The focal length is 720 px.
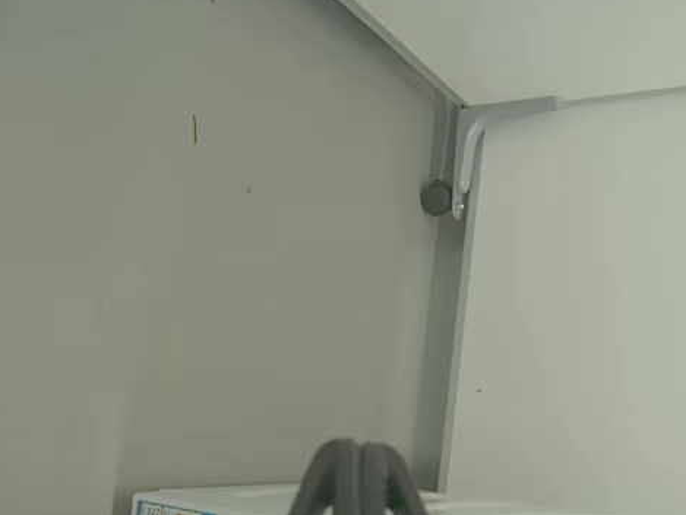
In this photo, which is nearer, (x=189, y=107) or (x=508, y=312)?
(x=189, y=107)

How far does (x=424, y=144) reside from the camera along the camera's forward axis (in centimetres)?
128.5

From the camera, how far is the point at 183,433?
0.75 meters

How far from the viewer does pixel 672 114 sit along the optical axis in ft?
3.20

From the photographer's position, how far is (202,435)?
775 millimetres

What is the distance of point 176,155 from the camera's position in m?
0.80

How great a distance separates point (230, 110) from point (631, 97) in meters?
0.55

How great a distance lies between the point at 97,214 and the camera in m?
0.70

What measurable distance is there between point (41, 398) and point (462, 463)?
24.72 inches

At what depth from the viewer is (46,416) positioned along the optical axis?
623 mm

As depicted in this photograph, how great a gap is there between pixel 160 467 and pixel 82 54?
409mm

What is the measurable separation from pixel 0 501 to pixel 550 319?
73.0 centimetres

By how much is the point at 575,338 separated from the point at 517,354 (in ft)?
0.29

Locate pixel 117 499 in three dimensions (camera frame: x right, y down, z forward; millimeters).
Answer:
(-215, 233, 673)

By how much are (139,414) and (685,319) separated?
682mm

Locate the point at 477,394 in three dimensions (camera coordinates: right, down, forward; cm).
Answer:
(20.0, 20.6, 104.7)

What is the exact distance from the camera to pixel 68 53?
69.4 centimetres

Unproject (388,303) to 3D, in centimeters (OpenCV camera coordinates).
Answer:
(7.4, 7.9, 116.0)

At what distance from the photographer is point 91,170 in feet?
2.30
